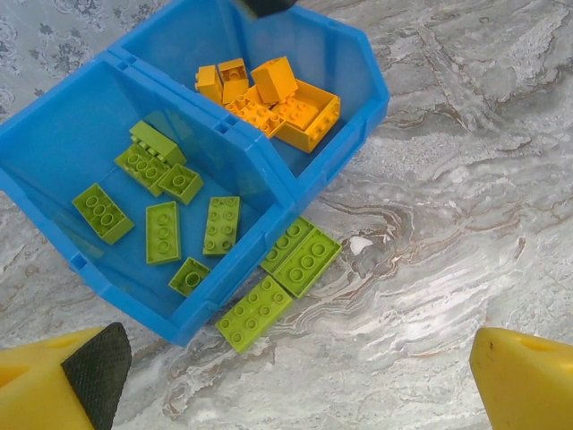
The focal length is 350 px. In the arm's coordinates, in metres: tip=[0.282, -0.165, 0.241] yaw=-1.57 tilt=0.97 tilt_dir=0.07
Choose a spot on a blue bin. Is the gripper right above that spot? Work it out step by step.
Blue bin: at (363, 98)
Going straight down, the gripper lands at: (325, 392)
Gap right in the picture ≈ 0.054 m
Gap up in the picture ≈ 0.270 m
Picture right, in the arm's axes = (cos(yaw), sin(yaw)) = (cos(-1.57), sin(-1.57)) = (0.001, -1.000)
Picture up, in the arm's axes = (-sin(yaw), cos(yaw)) = (1.000, 0.001)
Move = gap right · picture right + gap up · picture up = 0.054 · (0.001, -1.000) + 0.270 · (1.000, 0.001) = (0.270, -0.054) m
Goal = tip + move = (0.282, -0.165) + (0.270, -0.054) = (0.552, -0.219) m
Length of the move = √(0.270² + (-0.054)²) = 0.275 m
Lined up (within 0.02 m)? 0.275 ≥ 0.02, so no
